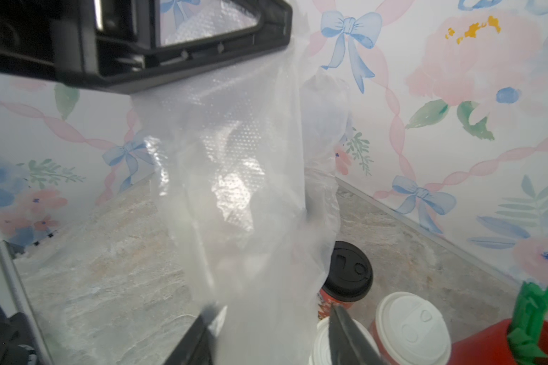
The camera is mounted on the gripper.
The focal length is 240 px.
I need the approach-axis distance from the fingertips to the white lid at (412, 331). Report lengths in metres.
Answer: about 0.135 metres
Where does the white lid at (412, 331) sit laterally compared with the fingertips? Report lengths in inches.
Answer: right by 6.8 inches
